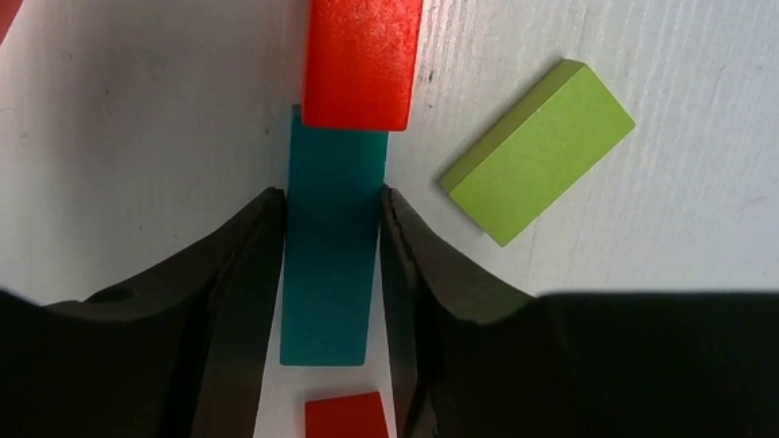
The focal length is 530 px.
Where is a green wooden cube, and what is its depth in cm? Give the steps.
Pixel: (569, 121)
Edge pixels: (469, 215), (605, 87)
Size in the image = √((605 − 469)² + (215 − 87)²) = 187 px
True size ≈ 4.9 cm
Distance = focal length × true size ÷ size in the image = 530 × 4.9 ÷ 187 = 13.9 cm
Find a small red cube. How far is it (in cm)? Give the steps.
Pixel: (345, 426)
Edge pixels: (306, 424), (385, 424)
Size in the image = 385 − 306 = 79 px
True size ≈ 2.5 cm
Distance = focal length × true size ÷ size in the image = 530 × 2.5 ÷ 79 = 16.8 cm
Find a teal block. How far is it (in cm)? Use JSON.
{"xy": [335, 164], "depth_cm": 13.9}
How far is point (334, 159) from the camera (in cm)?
13.9
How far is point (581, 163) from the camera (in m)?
0.143
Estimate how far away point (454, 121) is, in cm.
15.0
